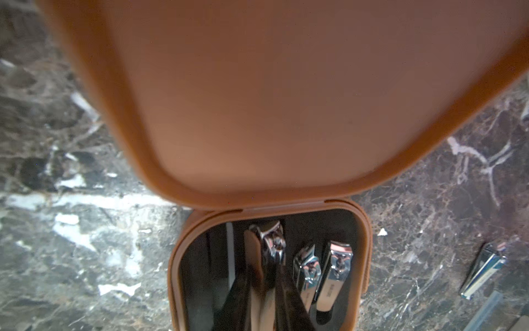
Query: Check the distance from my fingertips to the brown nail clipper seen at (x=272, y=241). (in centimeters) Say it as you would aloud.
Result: Two centimetres
